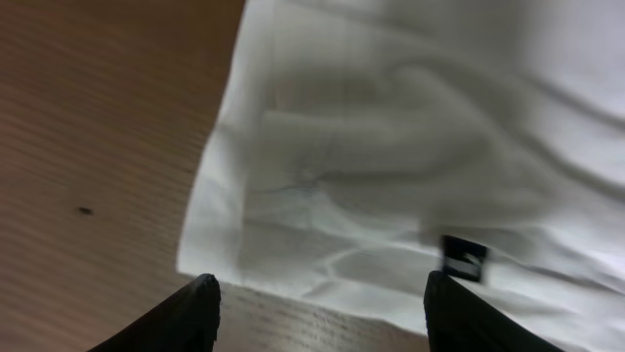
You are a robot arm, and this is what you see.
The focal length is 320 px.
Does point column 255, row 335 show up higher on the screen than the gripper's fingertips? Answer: no
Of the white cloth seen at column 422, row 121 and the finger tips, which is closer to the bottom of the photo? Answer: the finger tips
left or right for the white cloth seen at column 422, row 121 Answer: right
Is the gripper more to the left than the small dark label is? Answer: yes
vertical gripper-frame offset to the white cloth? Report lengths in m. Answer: 0.038 metres up
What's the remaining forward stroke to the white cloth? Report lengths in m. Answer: 0.046 metres
